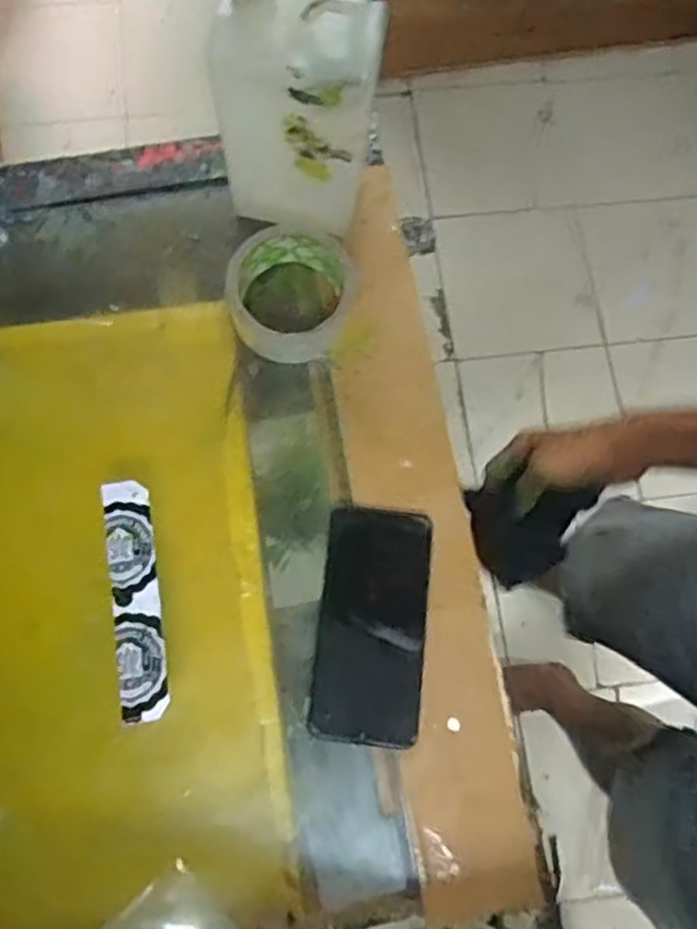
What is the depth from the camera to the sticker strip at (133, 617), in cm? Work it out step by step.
Opposite edges: (125, 480), (146, 723)
Physical size parallel to the image plane ≈ 17.0 cm
Size in the image = √((146 − 125)² + (723 − 480)²) = 244 px
Focal length ≈ 730 px
Depth = focal length × physical size ÷ size in the image = 730 × 17.0 ÷ 244 = 50.9 cm
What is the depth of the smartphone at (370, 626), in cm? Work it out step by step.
Opposite edges: (385, 508), (360, 745)
Physical size parallel to the image plane ≈ 16.7 cm
Size in the image = √((385 − 360)² + (745 − 508)²) = 238 px
Depth = focal length × physical size ÷ size in the image = 730 × 16.7 ÷ 238 = 51.2 cm
